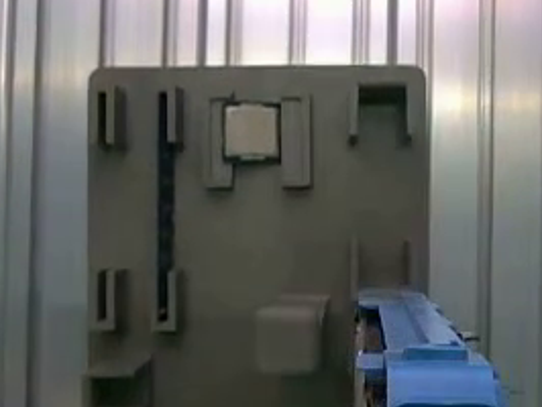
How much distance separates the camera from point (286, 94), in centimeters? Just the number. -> 50.0
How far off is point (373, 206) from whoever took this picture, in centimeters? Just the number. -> 49.4
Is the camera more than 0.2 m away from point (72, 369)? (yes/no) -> Yes
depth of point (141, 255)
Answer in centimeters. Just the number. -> 50.7
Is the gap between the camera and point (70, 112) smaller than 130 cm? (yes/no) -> Yes
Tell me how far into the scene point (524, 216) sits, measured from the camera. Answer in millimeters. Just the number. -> 494
